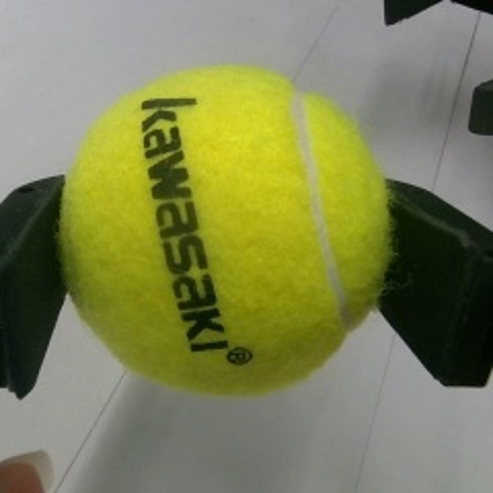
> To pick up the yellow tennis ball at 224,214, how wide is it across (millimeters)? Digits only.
64
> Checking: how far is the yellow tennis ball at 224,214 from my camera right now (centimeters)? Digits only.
7.5
